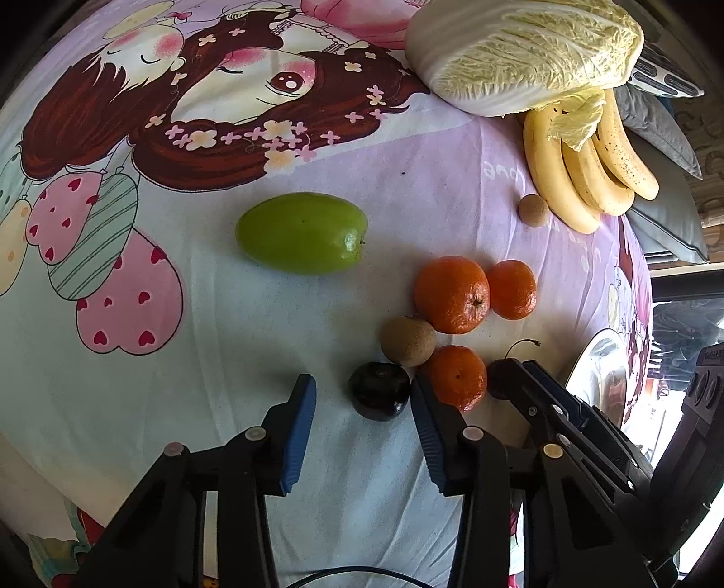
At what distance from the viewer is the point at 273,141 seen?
4.75 inches

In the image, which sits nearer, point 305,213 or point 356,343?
point 305,213

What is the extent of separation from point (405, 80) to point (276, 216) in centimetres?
15.7

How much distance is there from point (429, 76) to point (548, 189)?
0.438 ft

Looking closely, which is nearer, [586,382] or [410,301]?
[410,301]

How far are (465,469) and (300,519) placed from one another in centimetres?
10.7

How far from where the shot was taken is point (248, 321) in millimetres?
117

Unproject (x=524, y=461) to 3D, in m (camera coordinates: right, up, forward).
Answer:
(0.050, -0.046, 0.065)

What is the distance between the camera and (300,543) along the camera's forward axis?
0.115 metres

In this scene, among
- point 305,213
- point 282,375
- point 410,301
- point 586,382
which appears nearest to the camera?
point 305,213

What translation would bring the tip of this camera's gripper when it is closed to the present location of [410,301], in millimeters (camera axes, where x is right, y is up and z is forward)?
(26, 40, 12)

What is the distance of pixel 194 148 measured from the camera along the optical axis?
0.351 feet

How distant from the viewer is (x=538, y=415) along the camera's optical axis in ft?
0.370

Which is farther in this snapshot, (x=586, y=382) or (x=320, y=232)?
(x=586, y=382)

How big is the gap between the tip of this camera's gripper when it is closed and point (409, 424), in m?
0.040

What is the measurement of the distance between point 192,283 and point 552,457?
6.03 inches

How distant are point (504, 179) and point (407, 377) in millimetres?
162

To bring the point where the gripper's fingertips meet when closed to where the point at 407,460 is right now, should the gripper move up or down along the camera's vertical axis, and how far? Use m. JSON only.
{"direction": "down", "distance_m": 0.050}

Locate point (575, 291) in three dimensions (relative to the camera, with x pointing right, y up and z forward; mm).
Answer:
(197, 18, 199)

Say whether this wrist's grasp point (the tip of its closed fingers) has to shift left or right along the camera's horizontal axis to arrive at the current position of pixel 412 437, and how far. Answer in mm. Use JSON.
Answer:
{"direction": "right", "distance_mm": 29}

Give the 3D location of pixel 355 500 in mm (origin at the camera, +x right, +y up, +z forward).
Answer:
(-3, -106, 128)

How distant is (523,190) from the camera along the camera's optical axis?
18.0cm

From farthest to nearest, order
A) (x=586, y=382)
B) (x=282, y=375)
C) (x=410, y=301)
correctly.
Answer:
(x=586, y=382)
(x=410, y=301)
(x=282, y=375)

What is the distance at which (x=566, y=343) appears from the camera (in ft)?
0.633

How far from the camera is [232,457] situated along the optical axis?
0.209 ft

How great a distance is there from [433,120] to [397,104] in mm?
28

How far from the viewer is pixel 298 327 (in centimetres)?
12.4
